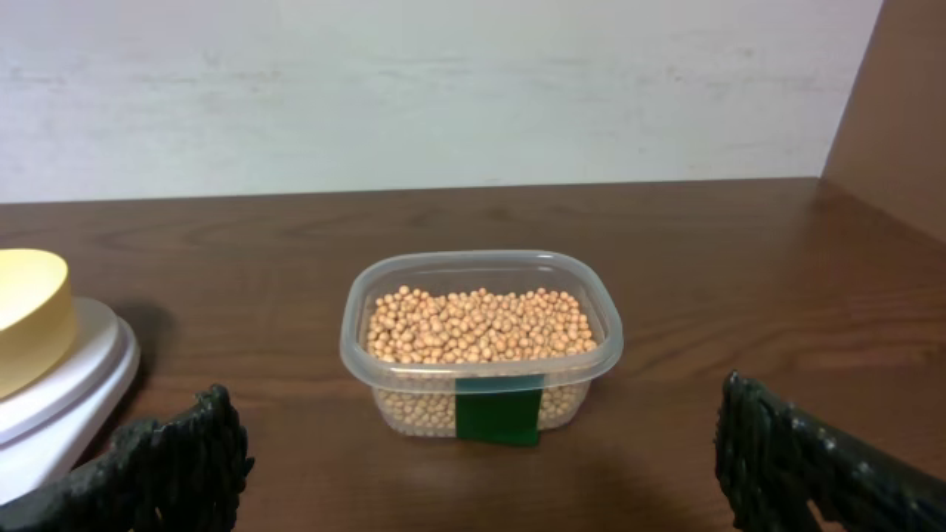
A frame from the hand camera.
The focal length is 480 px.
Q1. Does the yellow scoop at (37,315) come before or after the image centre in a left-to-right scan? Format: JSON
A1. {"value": "before"}

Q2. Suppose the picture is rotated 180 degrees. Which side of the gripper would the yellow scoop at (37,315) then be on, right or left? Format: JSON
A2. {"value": "right"}

